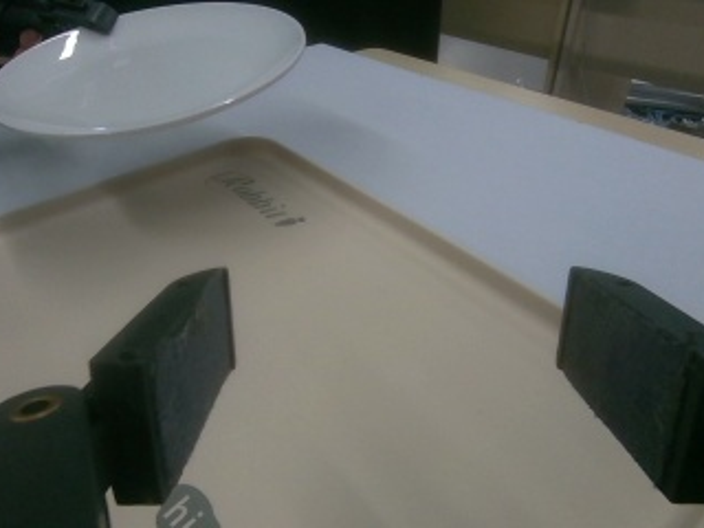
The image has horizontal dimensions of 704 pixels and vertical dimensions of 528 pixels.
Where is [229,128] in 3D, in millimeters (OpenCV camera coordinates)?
(-112, -124, 439)

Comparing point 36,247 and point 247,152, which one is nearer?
point 36,247

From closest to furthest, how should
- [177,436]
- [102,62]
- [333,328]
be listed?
[177,436], [333,328], [102,62]

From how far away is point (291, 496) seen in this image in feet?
0.60

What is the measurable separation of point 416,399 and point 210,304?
5.98 inches

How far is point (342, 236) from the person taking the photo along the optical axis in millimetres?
308

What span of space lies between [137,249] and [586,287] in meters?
0.28

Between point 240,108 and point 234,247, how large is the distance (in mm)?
229

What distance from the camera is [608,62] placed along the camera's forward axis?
0.86 meters

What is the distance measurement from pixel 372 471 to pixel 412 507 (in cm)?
2.0

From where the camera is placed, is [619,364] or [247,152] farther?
[247,152]

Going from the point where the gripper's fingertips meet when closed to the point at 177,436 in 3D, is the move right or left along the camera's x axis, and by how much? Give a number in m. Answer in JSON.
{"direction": "left", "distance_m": 0.035}

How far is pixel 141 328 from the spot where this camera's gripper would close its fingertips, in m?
0.06

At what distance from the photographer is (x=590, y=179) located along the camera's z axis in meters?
0.36

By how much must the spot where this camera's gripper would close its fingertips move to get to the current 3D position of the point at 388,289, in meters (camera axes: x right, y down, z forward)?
(0.011, 0.008, 0.157)

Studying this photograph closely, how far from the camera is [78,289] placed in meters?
0.28

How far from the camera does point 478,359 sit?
231 millimetres

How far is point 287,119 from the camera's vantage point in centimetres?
45.2

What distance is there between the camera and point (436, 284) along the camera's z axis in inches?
10.70

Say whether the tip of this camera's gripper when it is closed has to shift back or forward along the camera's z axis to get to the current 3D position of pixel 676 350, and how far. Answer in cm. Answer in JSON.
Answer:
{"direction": "back", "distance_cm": 4.3}

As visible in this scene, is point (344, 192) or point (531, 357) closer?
point (531, 357)

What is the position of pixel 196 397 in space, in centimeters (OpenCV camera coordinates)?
(-2.5, 2.2, 7.8)

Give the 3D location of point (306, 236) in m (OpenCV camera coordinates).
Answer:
(-0.029, -0.018, 0.309)

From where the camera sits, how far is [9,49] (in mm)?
381

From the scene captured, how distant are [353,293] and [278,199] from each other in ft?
0.37

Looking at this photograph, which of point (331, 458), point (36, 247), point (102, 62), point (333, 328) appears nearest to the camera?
point (331, 458)

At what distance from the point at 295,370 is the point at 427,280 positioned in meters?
0.09
